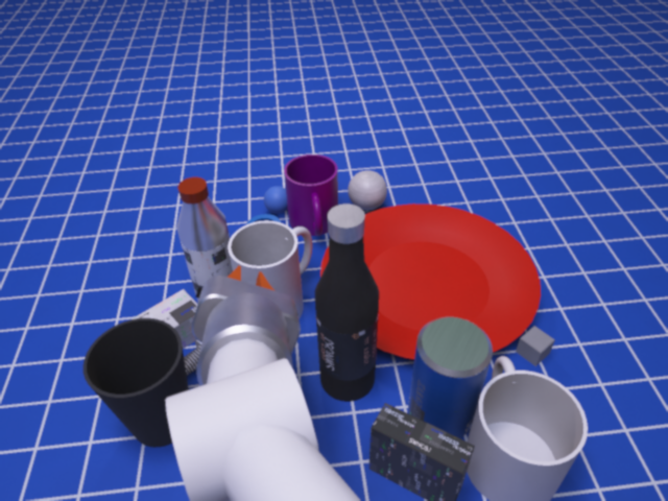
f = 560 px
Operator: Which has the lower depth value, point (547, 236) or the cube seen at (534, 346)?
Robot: the cube seen at (534, 346)
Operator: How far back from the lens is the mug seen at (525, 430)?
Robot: approximately 55.5 cm
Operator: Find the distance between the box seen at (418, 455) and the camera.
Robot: approximately 46.7 cm
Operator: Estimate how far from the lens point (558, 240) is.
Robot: approximately 76.1 cm
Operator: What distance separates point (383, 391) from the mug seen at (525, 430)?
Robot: approximately 14.7 cm
